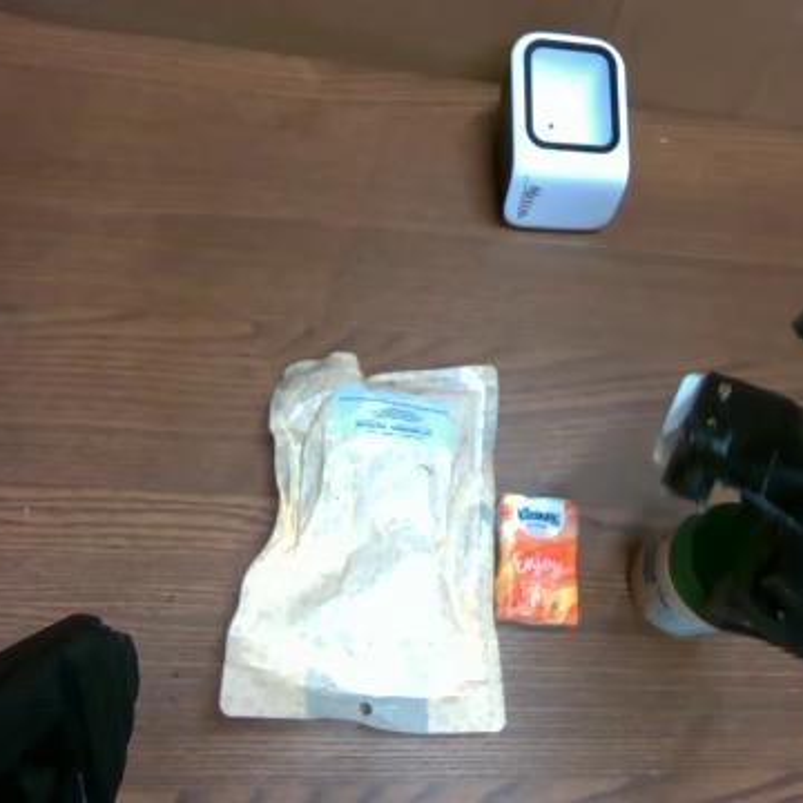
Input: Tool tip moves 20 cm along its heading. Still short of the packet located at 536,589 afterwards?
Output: Yep.
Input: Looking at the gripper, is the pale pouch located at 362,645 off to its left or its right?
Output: left
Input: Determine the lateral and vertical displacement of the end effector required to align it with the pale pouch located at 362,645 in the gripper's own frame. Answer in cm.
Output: 5.8 to the left, then 22.6 down
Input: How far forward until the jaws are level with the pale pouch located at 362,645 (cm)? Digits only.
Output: 23.1
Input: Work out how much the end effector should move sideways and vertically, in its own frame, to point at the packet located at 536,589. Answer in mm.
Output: 41 to the right, then 217 down
